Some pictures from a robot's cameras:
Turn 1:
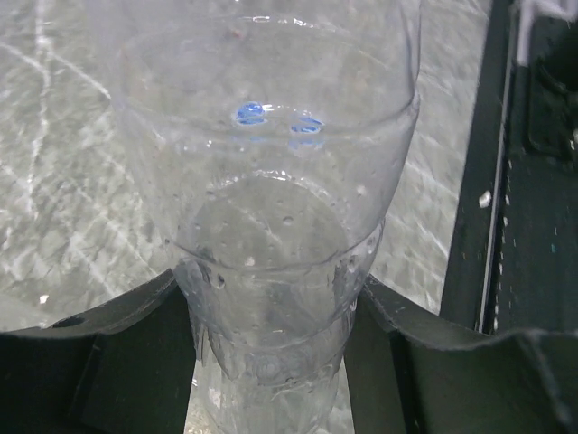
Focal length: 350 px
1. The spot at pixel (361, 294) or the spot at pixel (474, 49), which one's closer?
The spot at pixel (361, 294).
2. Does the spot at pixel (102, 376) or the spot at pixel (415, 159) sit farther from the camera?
The spot at pixel (415, 159).
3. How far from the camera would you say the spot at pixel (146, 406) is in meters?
Around 0.084m.
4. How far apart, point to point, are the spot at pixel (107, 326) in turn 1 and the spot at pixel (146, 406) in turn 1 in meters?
Around 0.025m.
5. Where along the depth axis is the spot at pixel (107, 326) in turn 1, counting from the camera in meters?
Around 0.074m.
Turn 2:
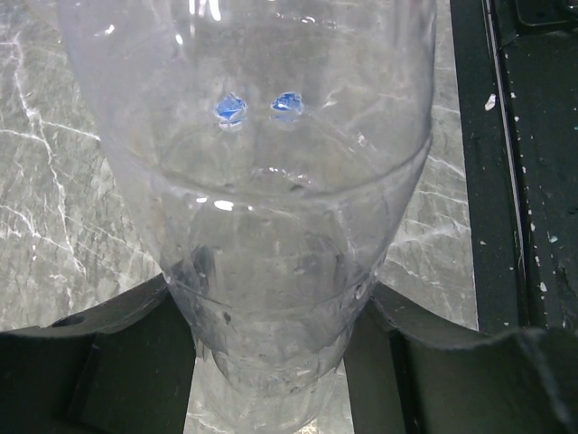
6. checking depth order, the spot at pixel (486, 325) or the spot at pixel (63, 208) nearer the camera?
The spot at pixel (486, 325).
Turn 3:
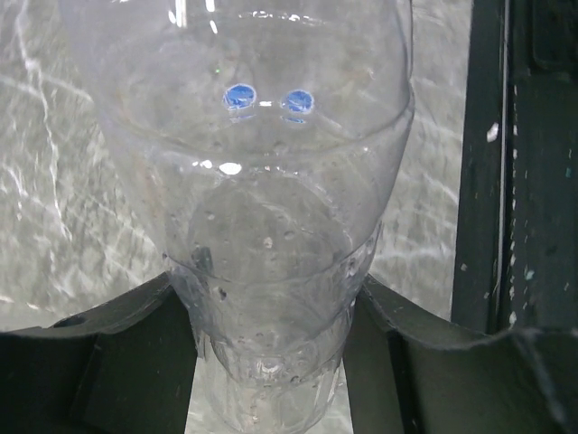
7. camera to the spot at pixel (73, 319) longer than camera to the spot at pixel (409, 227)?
No.
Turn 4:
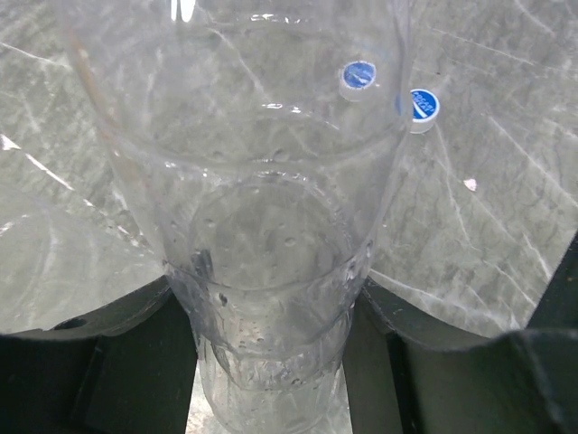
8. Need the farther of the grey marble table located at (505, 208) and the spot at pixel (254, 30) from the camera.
The spot at pixel (254, 30).
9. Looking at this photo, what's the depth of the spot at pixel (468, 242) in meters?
Around 0.238m.
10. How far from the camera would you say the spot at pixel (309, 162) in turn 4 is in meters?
Around 0.268m.
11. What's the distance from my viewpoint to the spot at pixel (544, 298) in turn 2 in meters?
Around 0.211m.
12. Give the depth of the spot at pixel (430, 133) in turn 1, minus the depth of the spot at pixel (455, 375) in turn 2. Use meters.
0.261m.
